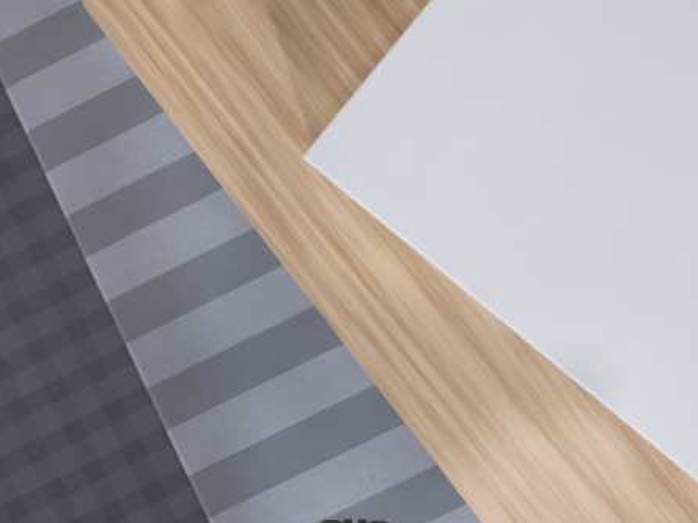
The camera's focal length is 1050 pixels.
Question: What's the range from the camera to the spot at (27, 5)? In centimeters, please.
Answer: about 34.4 cm

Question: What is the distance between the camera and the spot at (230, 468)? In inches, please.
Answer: about 13.0 in

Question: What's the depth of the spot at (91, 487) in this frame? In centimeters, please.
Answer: about 109.7 cm

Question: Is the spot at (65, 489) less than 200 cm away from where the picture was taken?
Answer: yes

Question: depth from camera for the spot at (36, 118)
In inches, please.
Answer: about 13.5 in

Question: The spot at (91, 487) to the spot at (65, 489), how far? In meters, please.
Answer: about 0.029 m

